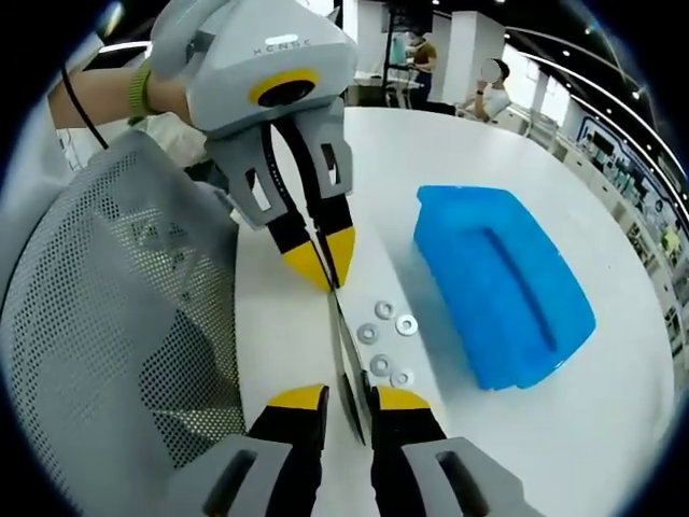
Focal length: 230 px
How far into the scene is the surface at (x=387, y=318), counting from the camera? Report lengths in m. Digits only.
0.161
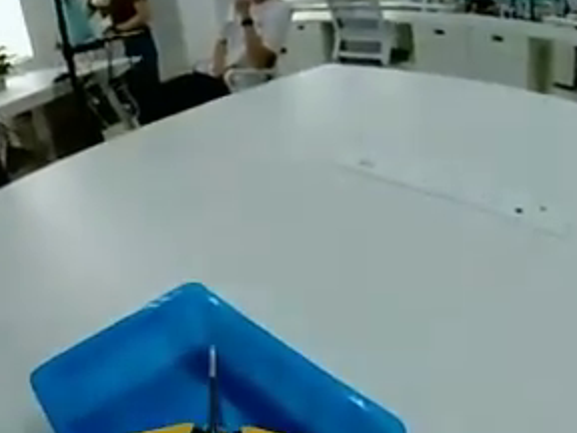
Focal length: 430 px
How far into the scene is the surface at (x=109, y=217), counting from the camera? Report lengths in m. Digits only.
0.463
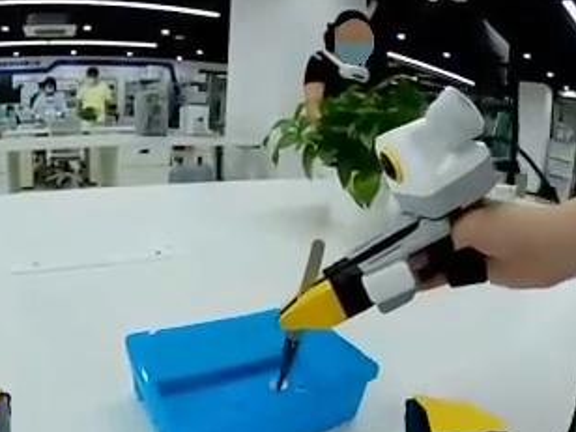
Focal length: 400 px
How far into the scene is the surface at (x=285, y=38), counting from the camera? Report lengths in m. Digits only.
2.815
